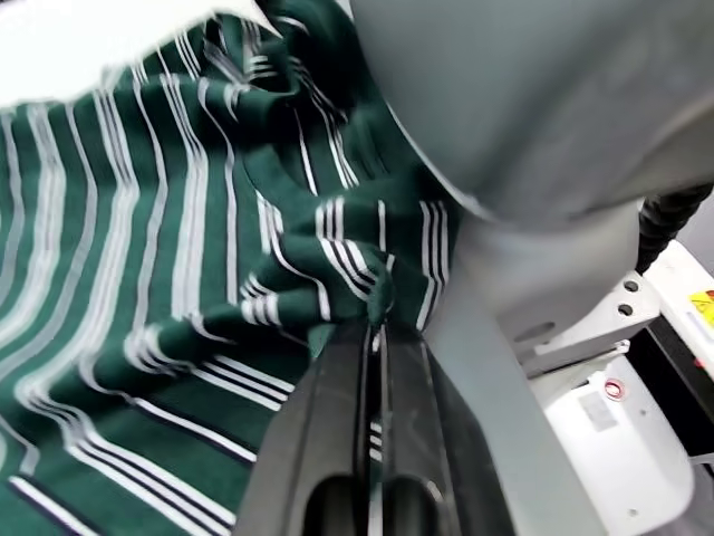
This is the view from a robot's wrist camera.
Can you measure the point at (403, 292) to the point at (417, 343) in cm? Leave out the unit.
3
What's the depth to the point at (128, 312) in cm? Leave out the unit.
13
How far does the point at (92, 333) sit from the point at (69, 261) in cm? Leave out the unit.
4
